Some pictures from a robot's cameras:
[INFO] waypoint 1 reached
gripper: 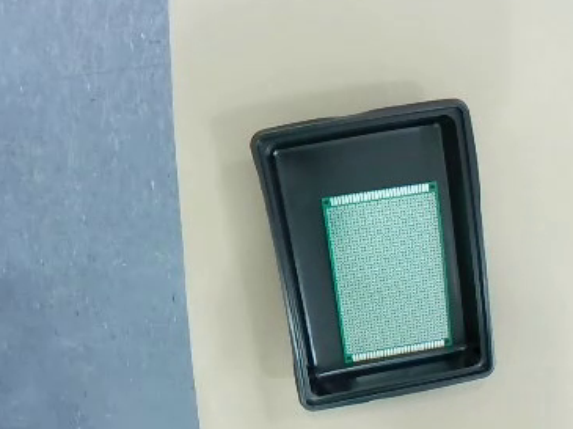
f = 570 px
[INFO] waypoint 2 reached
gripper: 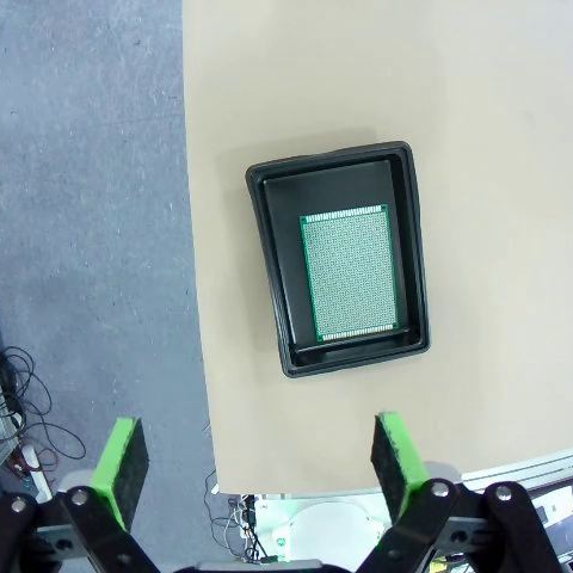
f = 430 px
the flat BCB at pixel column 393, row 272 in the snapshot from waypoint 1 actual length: 11.9 cm
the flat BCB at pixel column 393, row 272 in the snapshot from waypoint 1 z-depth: 38.6 cm
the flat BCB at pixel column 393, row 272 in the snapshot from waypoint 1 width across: 8.0 cm
